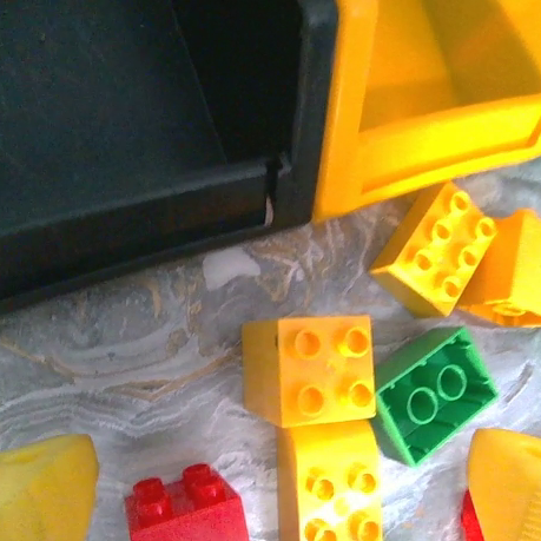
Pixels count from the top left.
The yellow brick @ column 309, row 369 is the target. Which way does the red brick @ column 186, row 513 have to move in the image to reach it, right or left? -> right
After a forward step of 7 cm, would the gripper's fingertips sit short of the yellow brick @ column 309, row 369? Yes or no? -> no
